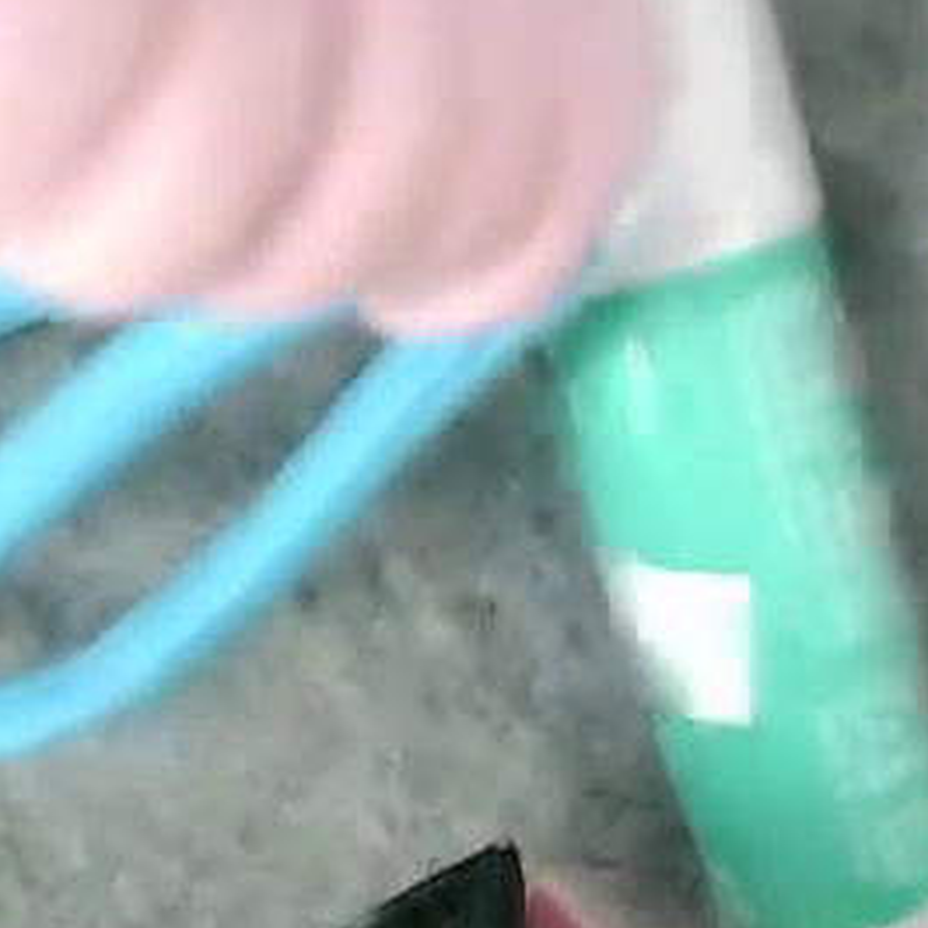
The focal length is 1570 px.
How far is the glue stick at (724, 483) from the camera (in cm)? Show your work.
Actual size ≈ 2.1 cm
Edge pixels: (585, 517), (871, 448)
Apparent size = √((871 − 585)² + (517 − 448)²) = 294 px
Distance = focal length × actual size ÷ apparent size = 1570 × 2.1 ÷ 294 = 11.2 cm
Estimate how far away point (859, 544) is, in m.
0.114
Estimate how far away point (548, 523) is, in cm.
12.3
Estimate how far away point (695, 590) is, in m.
0.113
